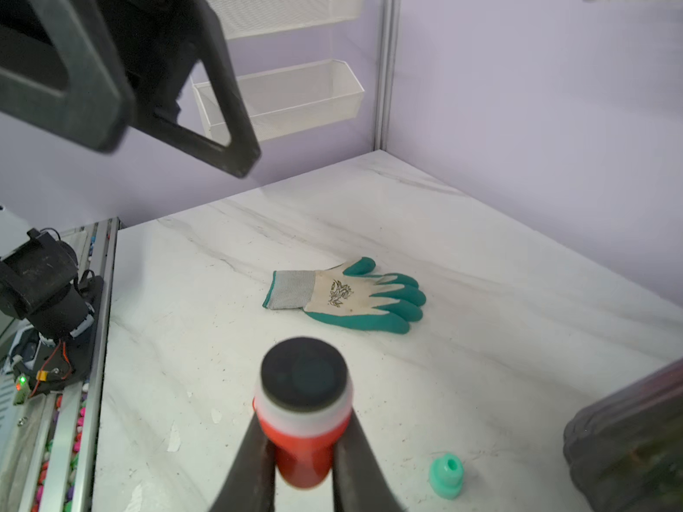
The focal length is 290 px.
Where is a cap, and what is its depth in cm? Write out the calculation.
Pixel: (445, 470)
Endpoints: (429, 476), (463, 476)
Apparent span = 463 − 429 = 34 px
Actual span ≈ 3.0 cm
Distance from the camera = focal length × actual span / apparent span = 290 × 3.0 / 34 = 25.6 cm
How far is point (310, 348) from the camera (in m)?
0.079
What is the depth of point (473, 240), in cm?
51.1
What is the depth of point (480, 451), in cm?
28.3
